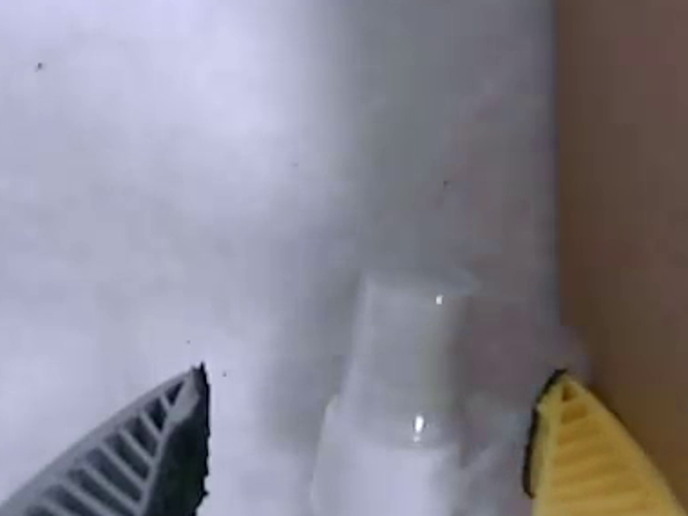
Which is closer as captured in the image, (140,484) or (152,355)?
(140,484)

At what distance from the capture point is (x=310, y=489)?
14.4 centimetres

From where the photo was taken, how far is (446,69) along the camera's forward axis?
0.398 feet

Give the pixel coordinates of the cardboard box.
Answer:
(640, 105)

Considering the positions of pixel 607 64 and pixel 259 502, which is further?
pixel 259 502

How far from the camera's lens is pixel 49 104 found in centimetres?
11.8

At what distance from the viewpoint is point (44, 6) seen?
0.113 m

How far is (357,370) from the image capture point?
0.447 feet

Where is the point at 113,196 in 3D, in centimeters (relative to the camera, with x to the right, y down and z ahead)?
(-3.5, -0.9, 12.3)

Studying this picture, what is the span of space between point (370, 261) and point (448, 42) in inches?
1.37

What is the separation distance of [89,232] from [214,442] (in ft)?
0.139

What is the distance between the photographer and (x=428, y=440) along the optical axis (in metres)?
0.136

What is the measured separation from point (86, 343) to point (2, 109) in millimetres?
39

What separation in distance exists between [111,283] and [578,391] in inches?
2.87

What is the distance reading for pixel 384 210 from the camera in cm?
12.8

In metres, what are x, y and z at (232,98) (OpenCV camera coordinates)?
(-0.016, -0.023, 0.120)

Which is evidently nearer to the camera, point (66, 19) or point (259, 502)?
point (66, 19)

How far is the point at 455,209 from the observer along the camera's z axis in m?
0.129
